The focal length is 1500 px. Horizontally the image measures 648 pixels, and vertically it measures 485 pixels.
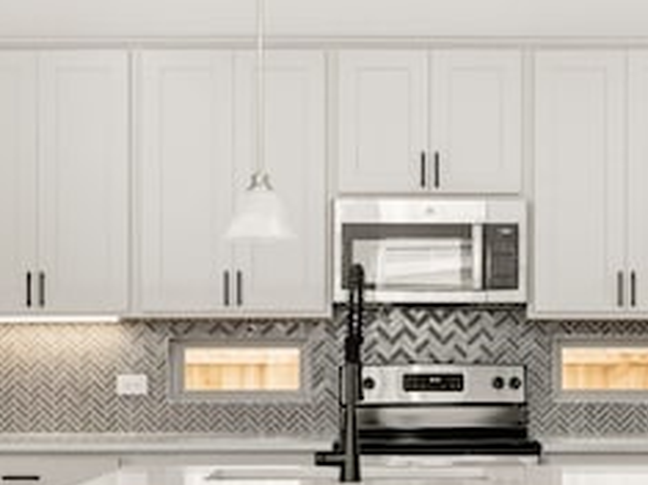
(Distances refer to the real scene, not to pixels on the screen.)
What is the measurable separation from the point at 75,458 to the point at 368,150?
1.59 m

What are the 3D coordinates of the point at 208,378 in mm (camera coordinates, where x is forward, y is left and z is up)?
(6086, 468, -553)

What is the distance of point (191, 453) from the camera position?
219 inches

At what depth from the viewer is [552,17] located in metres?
6.07

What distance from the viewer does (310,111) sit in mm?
5742

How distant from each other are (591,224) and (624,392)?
757mm

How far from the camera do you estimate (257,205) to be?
3598 millimetres

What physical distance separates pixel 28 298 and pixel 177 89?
973 mm

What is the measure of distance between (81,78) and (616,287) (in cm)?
218

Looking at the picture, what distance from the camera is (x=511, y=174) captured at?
572cm

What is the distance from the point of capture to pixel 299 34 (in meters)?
5.96

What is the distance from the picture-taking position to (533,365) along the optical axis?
5989mm

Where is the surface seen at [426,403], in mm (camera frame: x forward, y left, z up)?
(5906, -403, -637)

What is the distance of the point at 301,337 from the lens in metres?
6.06

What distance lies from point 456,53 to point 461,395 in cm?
133

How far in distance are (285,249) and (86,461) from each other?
109 cm

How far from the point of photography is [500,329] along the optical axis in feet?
19.7

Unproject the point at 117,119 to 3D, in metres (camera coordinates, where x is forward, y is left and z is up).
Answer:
(5.79, 0.78, 0.46)
